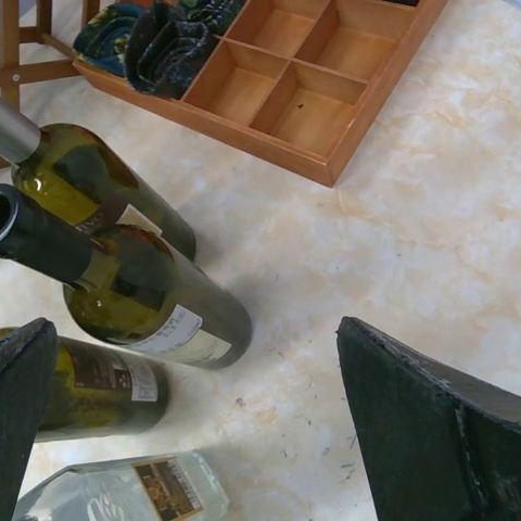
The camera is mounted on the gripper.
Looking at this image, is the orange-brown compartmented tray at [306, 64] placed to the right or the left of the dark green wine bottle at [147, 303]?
right

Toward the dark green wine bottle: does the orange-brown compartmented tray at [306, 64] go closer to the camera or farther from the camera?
closer

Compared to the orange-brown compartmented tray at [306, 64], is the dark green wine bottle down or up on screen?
down

